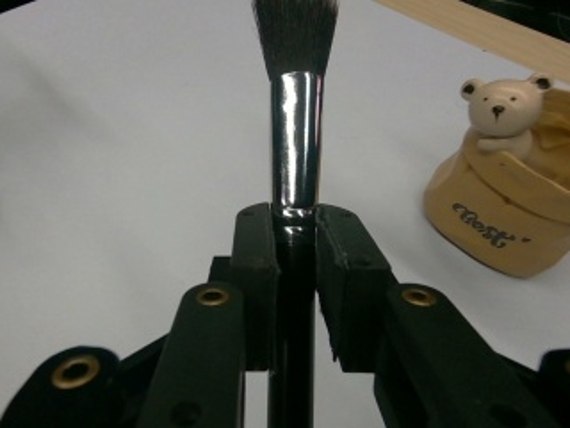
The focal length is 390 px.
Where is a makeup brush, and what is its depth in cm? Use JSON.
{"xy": [294, 134], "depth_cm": 8.6}
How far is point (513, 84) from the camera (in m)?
0.16
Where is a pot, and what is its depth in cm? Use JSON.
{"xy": [540, 202], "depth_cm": 17.2}
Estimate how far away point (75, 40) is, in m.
0.40
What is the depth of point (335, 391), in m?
0.19
